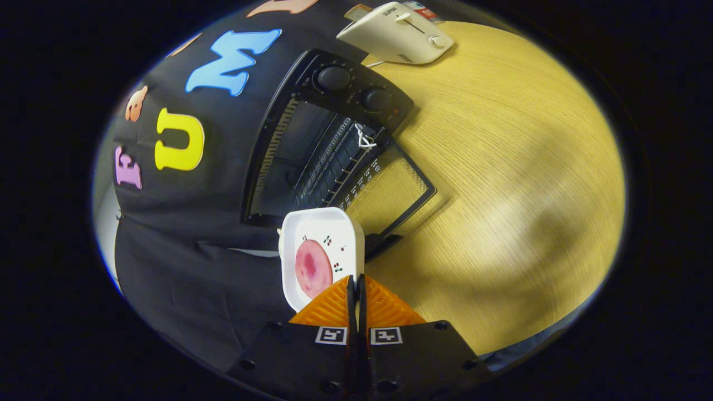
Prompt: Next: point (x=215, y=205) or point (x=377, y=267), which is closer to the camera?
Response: Point (x=377, y=267).

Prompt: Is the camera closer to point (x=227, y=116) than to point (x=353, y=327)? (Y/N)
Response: N.

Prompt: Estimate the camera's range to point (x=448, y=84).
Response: 0.183 m.

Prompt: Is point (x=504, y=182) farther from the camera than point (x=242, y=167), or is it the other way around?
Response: Point (x=242, y=167).

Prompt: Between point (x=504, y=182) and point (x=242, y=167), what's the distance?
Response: 0.812 m.

